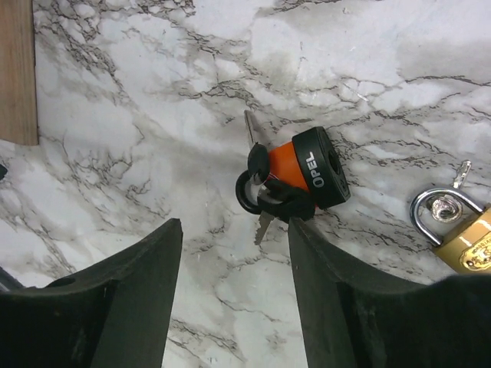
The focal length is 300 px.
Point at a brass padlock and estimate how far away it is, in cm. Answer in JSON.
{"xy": [464, 248], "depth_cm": 15.3}
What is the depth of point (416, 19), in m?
0.156
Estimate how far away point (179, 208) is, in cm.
24.7
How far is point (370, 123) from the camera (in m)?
0.174
